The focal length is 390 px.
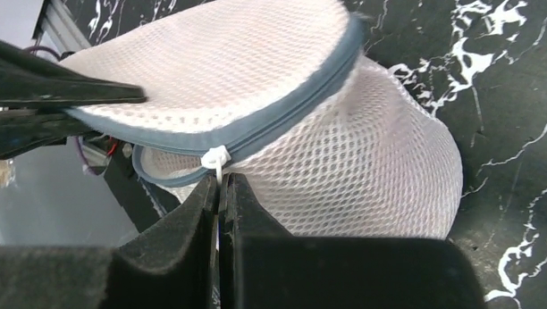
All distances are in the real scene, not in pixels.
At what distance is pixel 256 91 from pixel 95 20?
53.9 cm

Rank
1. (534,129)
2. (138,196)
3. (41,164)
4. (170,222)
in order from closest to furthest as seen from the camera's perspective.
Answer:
(170,222) → (534,129) → (138,196) → (41,164)

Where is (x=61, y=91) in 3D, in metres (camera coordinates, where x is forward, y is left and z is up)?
(0.135, 0.078, 0.023)

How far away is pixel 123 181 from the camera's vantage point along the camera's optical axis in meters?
0.52

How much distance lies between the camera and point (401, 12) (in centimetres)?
30.1

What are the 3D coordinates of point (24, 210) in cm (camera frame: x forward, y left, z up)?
(72.7, 49.1, -11.1)

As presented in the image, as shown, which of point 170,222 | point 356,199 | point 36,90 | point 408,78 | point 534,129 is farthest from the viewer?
point 408,78

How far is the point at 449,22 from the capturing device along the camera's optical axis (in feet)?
0.92

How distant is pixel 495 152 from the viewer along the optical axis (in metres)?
0.27

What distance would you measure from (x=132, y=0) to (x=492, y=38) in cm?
44.3

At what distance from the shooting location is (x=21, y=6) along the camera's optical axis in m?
0.65

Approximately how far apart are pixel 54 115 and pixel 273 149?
0.271 ft

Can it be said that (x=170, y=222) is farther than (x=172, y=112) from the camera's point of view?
No

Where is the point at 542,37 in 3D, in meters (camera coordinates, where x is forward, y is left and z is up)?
(0.251, -0.168, 0.074)

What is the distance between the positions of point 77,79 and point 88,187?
0.48 m

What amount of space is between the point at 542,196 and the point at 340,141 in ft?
0.56

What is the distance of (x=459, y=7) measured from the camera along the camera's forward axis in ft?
0.91

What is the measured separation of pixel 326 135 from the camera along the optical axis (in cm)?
15.6

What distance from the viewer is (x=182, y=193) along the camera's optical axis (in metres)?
0.17

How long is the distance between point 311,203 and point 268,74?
0.179ft

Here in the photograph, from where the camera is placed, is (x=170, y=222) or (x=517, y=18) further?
(x=517, y=18)

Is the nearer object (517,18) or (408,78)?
(517,18)

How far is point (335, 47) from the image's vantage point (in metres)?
0.16
